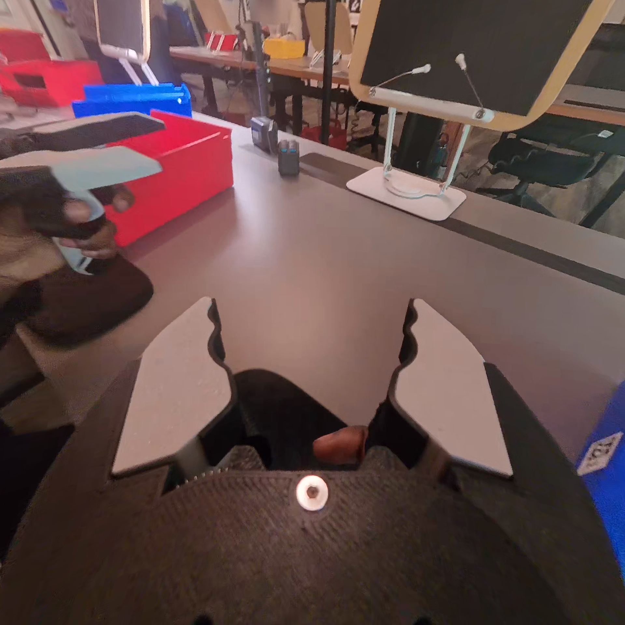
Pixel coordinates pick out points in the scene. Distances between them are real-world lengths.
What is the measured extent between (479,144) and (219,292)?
3985 mm

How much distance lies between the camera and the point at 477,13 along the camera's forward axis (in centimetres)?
36.6

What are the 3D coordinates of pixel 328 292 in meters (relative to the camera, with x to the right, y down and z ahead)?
(0.022, -0.027, 0.359)

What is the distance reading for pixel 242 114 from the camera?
9.539 feet

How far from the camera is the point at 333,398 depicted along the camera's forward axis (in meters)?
0.261

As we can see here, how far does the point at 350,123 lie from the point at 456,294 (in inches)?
133.51

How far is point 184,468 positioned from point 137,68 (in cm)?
157.9

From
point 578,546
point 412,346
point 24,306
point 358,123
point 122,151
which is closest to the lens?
point 578,546

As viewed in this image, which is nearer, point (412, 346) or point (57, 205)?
point (412, 346)

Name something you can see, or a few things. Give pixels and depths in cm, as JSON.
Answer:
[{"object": "red bin", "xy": [175, 175], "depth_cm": 42.3}, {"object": "white stand", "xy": [406, 192], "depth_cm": 55.2}]

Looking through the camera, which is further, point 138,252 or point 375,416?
point 138,252

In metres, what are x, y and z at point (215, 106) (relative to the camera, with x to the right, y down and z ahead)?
(-1.049, -2.237, 2.849)

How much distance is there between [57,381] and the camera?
26.1cm

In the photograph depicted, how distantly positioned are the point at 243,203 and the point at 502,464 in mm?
545

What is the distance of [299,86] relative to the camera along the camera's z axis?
6.516 feet

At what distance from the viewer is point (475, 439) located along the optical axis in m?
0.063

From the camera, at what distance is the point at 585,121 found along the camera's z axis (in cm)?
114.6

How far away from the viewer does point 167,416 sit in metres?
0.068
